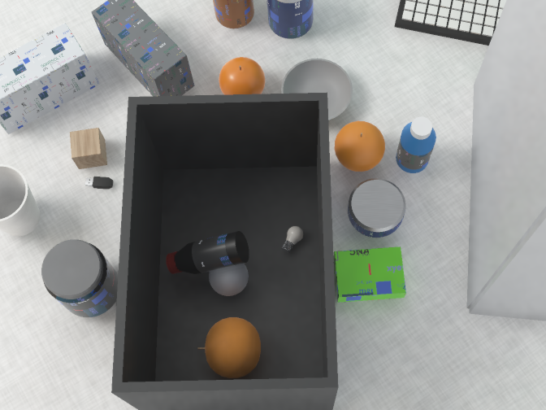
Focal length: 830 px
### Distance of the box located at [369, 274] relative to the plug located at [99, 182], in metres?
0.43

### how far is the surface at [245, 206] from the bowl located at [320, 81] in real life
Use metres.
0.24

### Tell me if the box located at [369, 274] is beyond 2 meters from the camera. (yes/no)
No.

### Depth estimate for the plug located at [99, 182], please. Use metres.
1.28

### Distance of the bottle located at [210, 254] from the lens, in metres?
1.14

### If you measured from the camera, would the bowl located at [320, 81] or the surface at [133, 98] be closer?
surface at [133, 98]

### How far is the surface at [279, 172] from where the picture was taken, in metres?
1.28

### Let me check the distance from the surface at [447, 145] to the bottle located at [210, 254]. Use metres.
0.42

